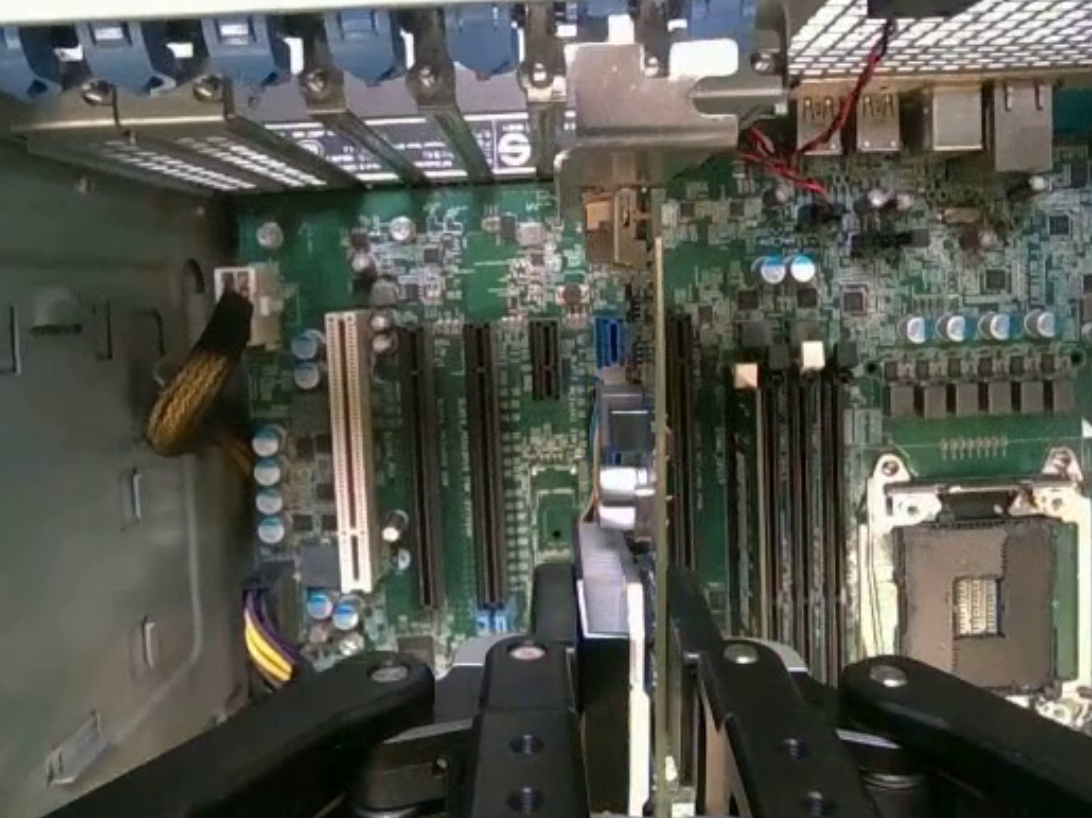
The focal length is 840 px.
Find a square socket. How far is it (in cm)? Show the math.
Pixel: (978, 590)
Edges: (908, 605), (1050, 605)
Span in the image = 1050 − 908 = 142 px
Physical span ≈ 4.7 cm
Depth = focal length × physical span ÷ span in the image = 840 × 4.7 ÷ 142 = 27.8 cm
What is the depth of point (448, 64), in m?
0.151
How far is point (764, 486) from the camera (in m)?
0.264
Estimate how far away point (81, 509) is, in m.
0.185
